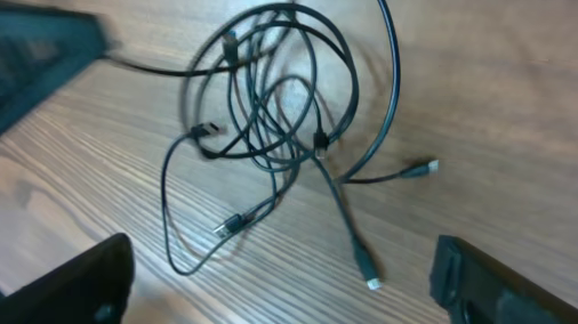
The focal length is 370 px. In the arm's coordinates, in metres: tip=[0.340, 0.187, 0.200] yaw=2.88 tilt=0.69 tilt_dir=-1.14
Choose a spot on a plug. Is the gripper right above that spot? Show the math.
Plug: pixel (427, 167)
Going straight down, the gripper lands at: (418, 186)
Error right in the picture ≈ 0.007 m
Error up in the picture ≈ 0.015 m
Picture right, in the arm's axes = (cos(yaw), sin(yaw)) = (cos(2.88), sin(2.88)) = (-0.966, 0.259)
Picture up, in the arm's axes = (-sin(yaw), cos(yaw)) = (-0.259, -0.966)
Move = error right × picture right + error up × picture up = 0.007 × (-0.966, 0.259) + 0.015 × (-0.259, -0.966) = (-0.011, -0.013) m
Goal = tip + move = (0.340, 0.187) + (-0.011, -0.013) = (0.329, 0.174) m
Length of the move = √((-0.011)² + (-0.013)²) = 0.017 m
Lined up (within 0.02 m)? 0.017 < 0.02, so yes
